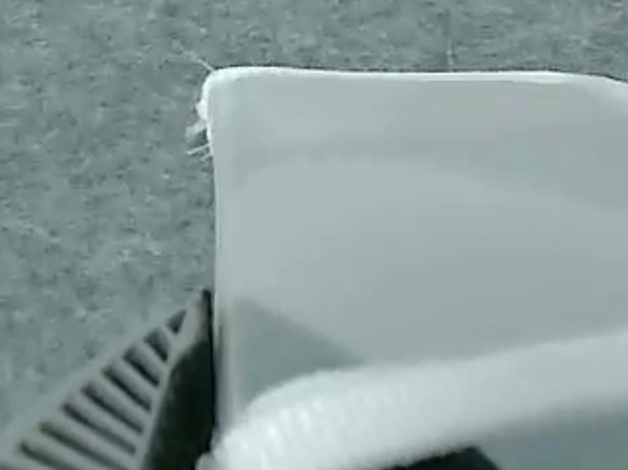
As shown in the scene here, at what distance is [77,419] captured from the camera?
0.102 meters

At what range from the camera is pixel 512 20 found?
38.8 centimetres

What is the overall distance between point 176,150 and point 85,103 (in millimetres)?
51

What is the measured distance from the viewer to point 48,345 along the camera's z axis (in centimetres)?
29.1

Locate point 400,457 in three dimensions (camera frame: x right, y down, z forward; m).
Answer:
(0.009, 0.023, 0.095)

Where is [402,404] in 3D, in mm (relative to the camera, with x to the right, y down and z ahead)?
(10, 18, 99)

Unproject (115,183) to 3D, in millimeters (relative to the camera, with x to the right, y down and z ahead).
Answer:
(-76, -19, 336)

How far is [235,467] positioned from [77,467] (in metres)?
0.016

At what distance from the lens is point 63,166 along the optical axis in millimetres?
344

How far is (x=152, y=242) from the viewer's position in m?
0.317

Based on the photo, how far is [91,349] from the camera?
0.288 meters

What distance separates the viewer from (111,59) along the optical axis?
383mm

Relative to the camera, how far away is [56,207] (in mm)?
330

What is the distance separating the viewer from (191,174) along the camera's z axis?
1.106 ft
